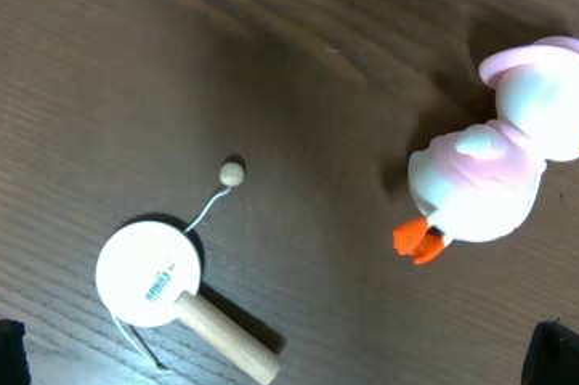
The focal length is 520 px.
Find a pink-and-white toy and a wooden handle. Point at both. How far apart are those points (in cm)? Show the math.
Pink-and-white toy: at (477, 172), depth ≈ 22.1 cm
Wooden handle: at (206, 320), depth ≈ 24.8 cm
Gap in the image plane ≈ 13.8 cm
Depth gap = 24.8 − 22.1 = 2.7 cm
Straight-line distance = √(gap in the image plane² + depth gap²) = √(13.8² + 2.7²) = 14.1 cm
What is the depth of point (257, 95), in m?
0.267
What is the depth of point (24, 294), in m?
0.256
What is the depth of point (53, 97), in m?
0.261
